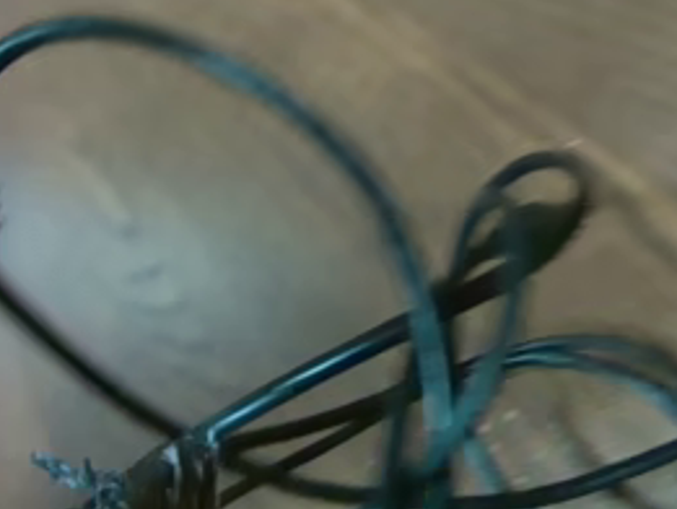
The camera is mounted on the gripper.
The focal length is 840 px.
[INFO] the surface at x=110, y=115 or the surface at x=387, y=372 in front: surface at x=387, y=372
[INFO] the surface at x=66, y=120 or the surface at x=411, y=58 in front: surface at x=411, y=58
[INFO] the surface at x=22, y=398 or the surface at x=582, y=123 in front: surface at x=582, y=123
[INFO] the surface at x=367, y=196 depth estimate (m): 0.33
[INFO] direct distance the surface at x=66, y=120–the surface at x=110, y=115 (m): 0.05
